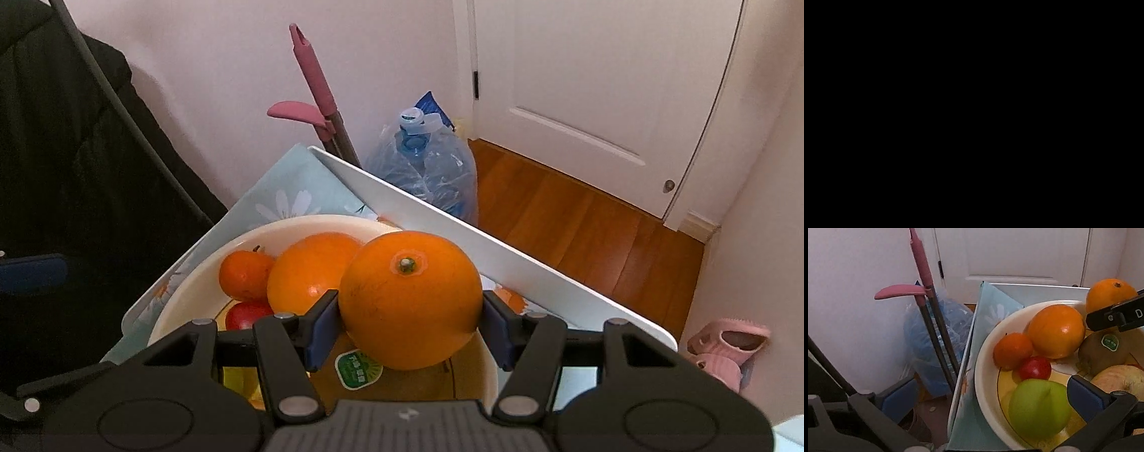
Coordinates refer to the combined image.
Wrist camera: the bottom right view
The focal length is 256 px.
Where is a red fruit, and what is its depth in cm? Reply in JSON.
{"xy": [1035, 367], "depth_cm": 23.6}
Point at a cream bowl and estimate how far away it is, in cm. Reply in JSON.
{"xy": [985, 355], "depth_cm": 24.6}
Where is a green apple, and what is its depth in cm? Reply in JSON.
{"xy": [1038, 408], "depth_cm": 18.2}
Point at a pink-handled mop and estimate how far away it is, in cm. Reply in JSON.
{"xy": [922, 277], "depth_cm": 43.9}
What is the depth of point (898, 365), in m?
1.036
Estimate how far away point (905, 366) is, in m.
1.109
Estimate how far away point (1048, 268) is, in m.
1.285
